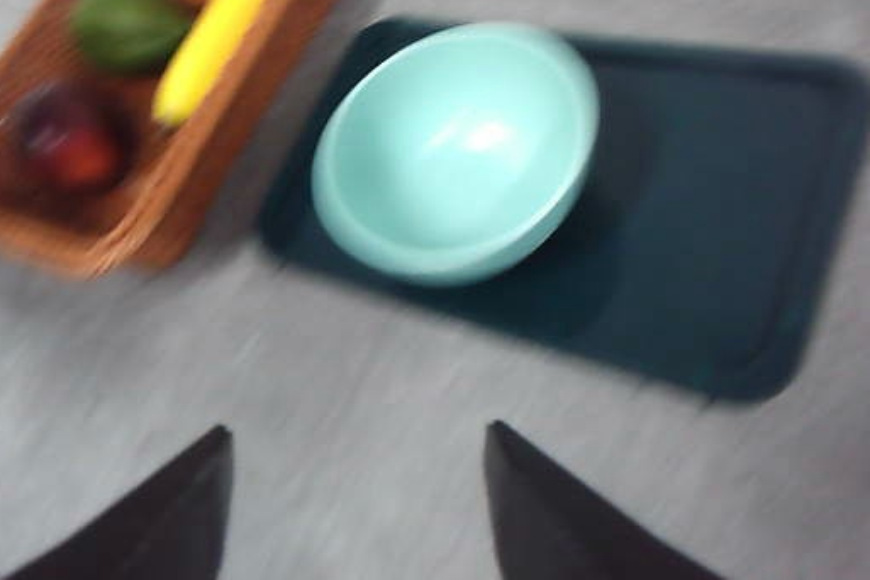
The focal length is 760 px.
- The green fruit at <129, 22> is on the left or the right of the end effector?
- Left
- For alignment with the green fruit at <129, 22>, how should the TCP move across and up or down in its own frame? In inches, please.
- Left: 5.3 inches, up: 1.6 inches
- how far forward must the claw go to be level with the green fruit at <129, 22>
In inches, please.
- 14.9 inches
